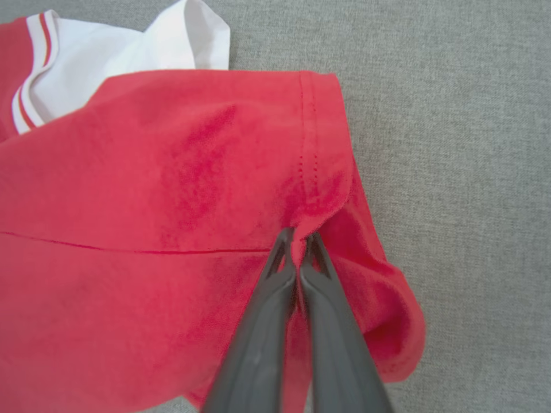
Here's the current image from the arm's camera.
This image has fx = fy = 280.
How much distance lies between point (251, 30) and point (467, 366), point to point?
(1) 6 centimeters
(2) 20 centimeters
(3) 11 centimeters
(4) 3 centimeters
2
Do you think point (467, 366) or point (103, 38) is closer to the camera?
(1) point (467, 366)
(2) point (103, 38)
1
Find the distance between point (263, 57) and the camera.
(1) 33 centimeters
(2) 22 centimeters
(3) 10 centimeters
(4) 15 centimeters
4
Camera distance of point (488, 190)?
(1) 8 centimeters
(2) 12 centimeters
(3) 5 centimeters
2
